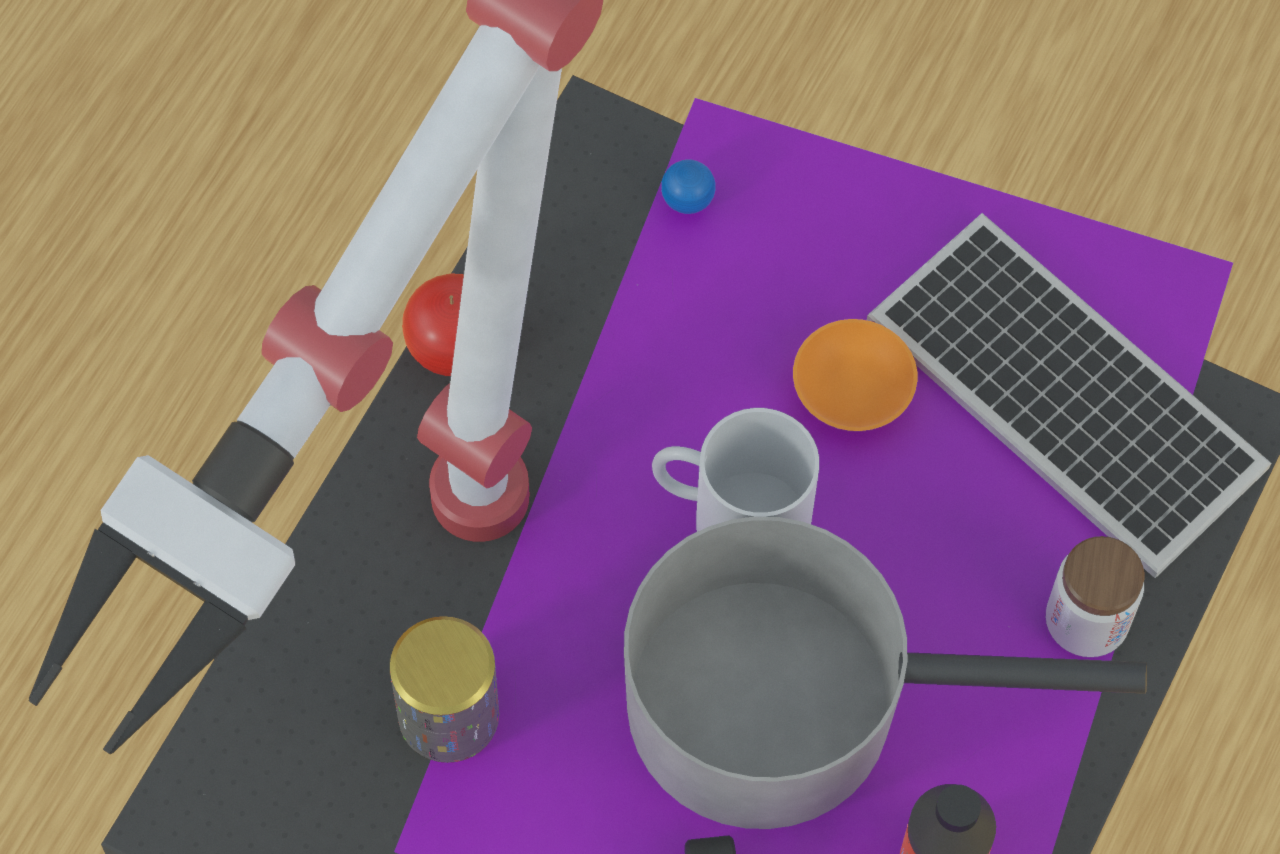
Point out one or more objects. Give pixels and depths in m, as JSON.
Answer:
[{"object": "ball", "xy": [688, 186], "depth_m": 2.495}, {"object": "bottle", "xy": [950, 822], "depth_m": 2.171}]

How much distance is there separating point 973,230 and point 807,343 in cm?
17.0

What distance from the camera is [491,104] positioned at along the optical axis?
193.3cm

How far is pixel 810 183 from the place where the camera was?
100.13 inches

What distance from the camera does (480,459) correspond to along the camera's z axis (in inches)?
90.08

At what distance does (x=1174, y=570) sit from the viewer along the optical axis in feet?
7.891

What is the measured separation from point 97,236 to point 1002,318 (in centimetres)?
139.3

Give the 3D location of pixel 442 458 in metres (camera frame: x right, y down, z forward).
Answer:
(-0.148, 0.024, 2.400)

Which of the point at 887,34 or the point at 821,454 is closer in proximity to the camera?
the point at 821,454

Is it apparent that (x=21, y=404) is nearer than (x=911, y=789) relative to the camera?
No

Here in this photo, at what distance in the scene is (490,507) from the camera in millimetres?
2383

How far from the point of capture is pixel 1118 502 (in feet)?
7.905

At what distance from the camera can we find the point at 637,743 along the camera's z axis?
232.2 cm

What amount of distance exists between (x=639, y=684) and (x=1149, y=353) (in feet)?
1.584

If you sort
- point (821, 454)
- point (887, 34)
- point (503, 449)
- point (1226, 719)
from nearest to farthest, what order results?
point (503, 449) < point (821, 454) < point (1226, 719) < point (887, 34)

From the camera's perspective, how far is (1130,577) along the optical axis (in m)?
2.300

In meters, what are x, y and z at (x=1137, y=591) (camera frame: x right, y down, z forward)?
(0.357, 0.118, 2.296)

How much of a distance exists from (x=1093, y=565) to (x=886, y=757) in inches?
8.15
